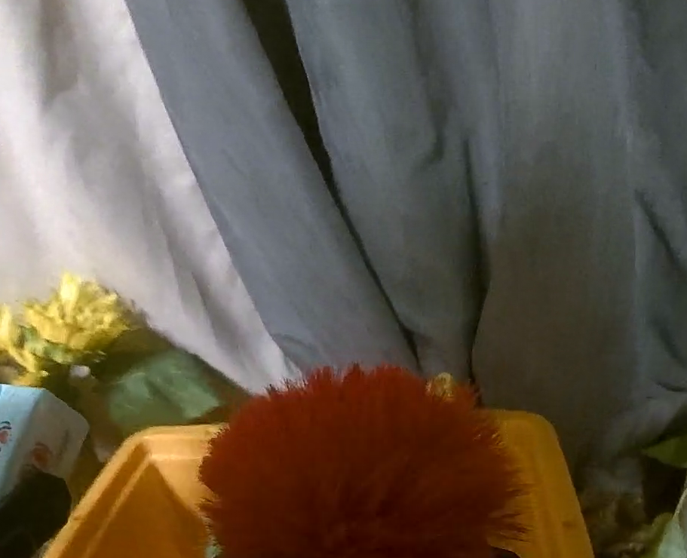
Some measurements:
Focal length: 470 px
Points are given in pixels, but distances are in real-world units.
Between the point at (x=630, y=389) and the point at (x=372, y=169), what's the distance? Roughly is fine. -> 25 centimeters.
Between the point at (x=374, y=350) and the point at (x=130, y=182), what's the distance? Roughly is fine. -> 25 centimeters.
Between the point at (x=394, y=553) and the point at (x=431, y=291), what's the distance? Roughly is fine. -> 26 centimeters.
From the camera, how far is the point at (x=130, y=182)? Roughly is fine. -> 37 centimeters.
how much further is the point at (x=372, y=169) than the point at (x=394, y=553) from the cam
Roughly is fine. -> 22 centimeters.
